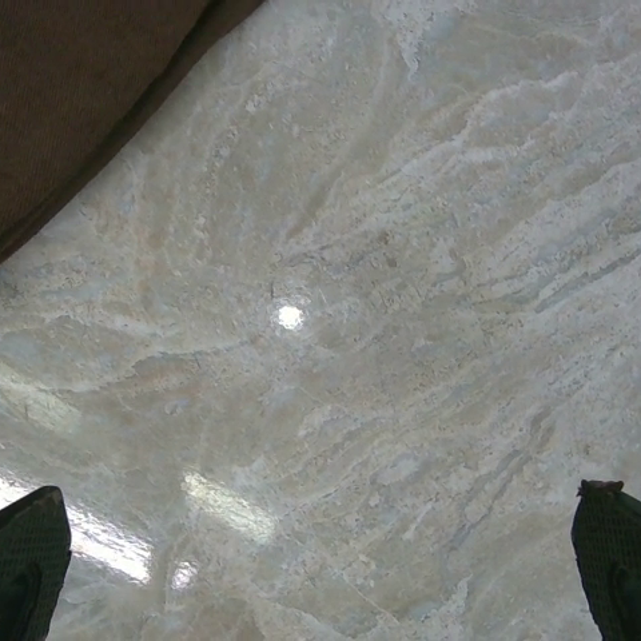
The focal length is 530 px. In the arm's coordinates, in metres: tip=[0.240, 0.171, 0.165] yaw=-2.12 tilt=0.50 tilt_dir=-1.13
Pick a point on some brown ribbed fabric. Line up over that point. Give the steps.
Brown ribbed fabric: at (10, 99)
Where the gripper would land: (220, 383)
Gap right in the image ≈ -0.084 m
Gap up in the image ≈ 0.120 m
Image right, in the arm's axes = (cos(yaw), sin(yaw)) = (cos(-2.12), sin(-2.12)) = (-0.522, -0.853)
Image up, in the arm's axes = (-sin(yaw), cos(yaw)) = (0.853, -0.522)
Move = gap right * image right + gap up * image up = -0.084 * (-0.522, -0.853) + 0.120 * (0.853, -0.522) = (0.146, 0.009) m
New position = tip + move = (0.240, 0.171) + (0.146, 0.009) = (0.386, 0.180) m
Distance to move = sqrt(0.146^2 + 0.009^2) = 0.146 m
Lined up before moving (within 0.02 m)? 0.146 >= 0.02, so no
